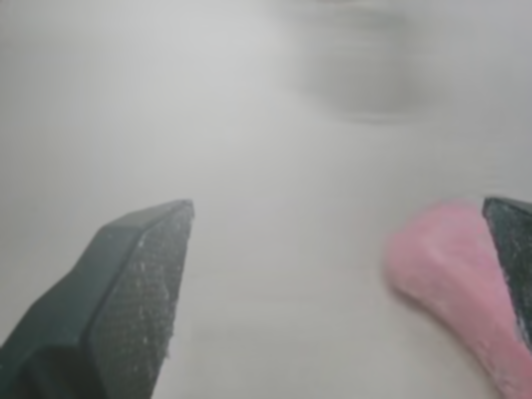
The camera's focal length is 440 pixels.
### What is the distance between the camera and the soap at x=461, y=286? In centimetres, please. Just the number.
14.1

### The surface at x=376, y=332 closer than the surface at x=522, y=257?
nope

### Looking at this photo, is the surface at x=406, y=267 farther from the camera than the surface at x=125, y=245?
yep

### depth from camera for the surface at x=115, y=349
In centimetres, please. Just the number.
6.5

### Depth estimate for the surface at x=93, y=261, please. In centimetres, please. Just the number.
6.9

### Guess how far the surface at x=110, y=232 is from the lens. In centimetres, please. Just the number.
7.6

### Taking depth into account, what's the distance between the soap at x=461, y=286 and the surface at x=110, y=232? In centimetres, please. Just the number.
11.4

